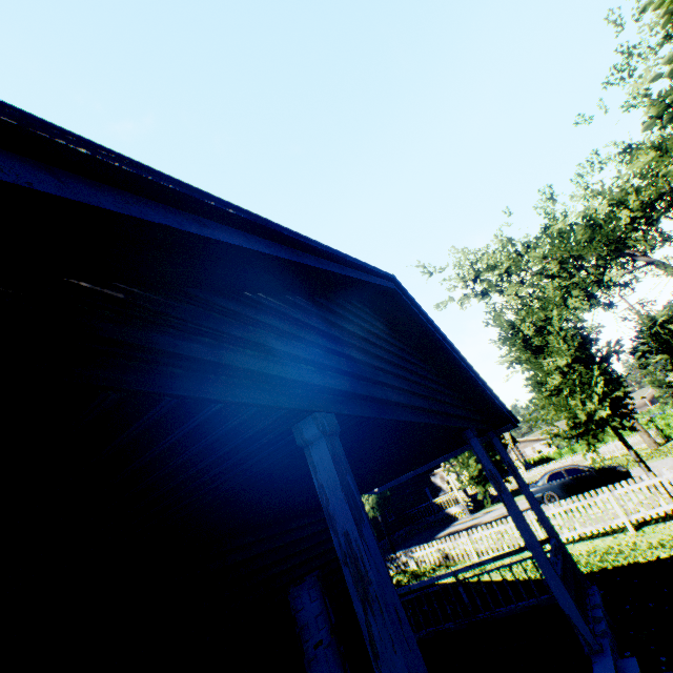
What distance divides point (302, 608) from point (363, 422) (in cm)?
667

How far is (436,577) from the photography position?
27.4ft

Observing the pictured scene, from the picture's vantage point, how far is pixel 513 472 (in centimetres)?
798

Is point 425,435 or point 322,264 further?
point 425,435

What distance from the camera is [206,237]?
1.51 meters

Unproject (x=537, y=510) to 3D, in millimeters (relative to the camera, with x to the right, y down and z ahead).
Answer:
(4526, 3911, 7562)

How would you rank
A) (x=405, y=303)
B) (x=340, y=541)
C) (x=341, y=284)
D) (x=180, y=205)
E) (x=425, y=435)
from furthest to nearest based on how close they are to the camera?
(x=405, y=303)
(x=425, y=435)
(x=341, y=284)
(x=340, y=541)
(x=180, y=205)

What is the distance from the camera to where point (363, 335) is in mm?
4332

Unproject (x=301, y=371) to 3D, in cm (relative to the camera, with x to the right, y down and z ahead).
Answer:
(-27, 27, 256)

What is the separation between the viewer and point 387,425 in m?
3.57

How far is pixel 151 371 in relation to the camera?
4.96 ft

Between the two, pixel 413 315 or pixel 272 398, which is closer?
pixel 272 398

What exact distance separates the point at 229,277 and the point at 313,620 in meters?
8.33

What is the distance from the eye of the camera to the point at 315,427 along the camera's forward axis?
233cm

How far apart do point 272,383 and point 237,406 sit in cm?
39

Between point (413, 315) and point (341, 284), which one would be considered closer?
point (341, 284)

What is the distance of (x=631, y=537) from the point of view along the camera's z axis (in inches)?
439

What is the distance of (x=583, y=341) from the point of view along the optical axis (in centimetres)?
1438

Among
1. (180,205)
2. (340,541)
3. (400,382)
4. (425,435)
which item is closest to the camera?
(180,205)

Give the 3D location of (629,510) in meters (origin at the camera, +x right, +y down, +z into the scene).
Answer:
(11.04, 6.56, 12.69)

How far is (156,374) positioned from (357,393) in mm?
1948

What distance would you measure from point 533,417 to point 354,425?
14184mm

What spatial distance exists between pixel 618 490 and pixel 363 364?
13.5 m
